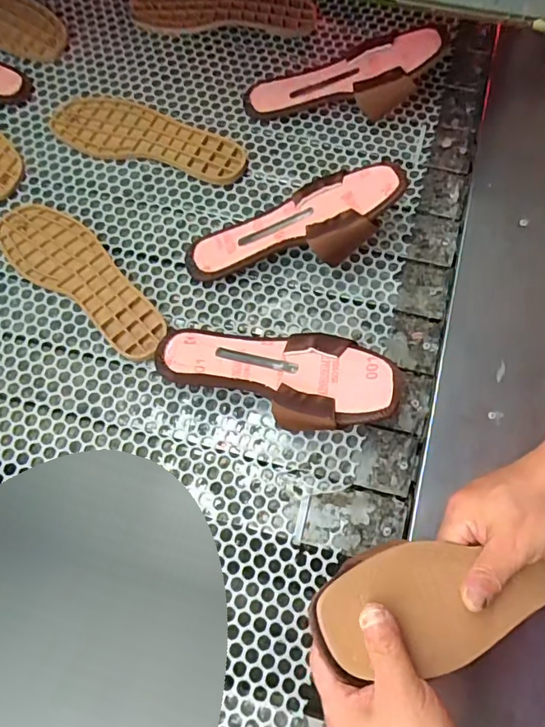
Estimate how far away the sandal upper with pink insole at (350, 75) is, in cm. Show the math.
Edge pixels: (248, 113), (446, 40)
Physical size ≈ 25.7 cm
Apparent size = √((446 − 248)² + (113 − 40)²) = 211 px
Focal length ≈ 510 px
Distance from the camera = focal length × physical size / apparent size = 510 × 25.7 / 211 = 62.1 cm
